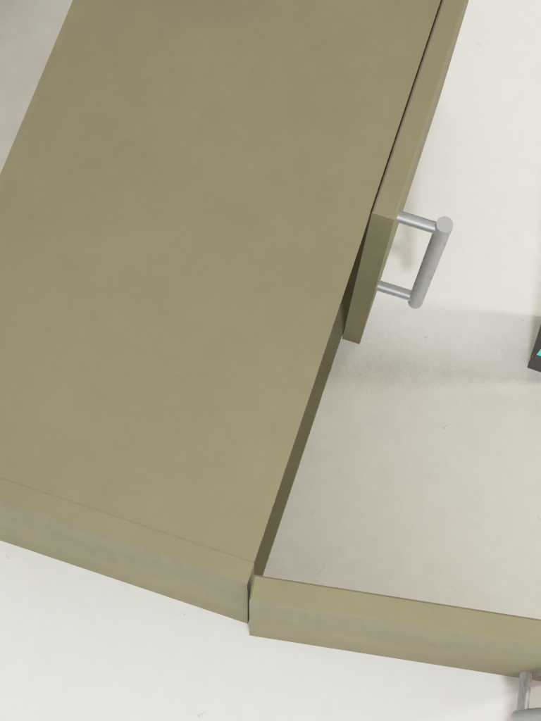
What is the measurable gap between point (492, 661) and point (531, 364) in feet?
0.835

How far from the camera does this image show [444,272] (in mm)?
1060

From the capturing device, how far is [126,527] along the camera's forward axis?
2.419 ft

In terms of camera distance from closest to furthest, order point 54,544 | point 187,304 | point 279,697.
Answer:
point 187,304 < point 54,544 < point 279,697

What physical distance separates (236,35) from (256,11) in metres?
0.020

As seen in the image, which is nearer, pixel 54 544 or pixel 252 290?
pixel 252 290

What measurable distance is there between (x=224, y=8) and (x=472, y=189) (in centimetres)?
32.7

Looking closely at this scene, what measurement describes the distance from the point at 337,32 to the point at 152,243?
0.576 ft

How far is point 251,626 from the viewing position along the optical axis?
35.29 inches

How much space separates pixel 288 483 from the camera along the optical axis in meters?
1.000

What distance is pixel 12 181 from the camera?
79.2cm

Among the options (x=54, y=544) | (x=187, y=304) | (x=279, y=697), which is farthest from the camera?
(x=279, y=697)

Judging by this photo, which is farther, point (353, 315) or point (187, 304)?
point (353, 315)

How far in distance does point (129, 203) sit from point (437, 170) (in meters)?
0.370

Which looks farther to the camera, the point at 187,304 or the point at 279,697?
the point at 279,697

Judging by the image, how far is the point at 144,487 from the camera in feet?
2.441

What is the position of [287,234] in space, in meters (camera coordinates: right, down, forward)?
(0.010, -0.074, 0.786)

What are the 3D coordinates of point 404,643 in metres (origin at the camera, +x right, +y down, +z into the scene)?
(0.084, 0.176, 0.840)

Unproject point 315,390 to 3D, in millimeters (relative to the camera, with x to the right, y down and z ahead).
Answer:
(34, 23, 1020)

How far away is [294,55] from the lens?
817 mm

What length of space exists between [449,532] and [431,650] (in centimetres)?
15.8

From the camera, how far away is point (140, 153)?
0.798 metres

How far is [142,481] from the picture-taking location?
0.745 m
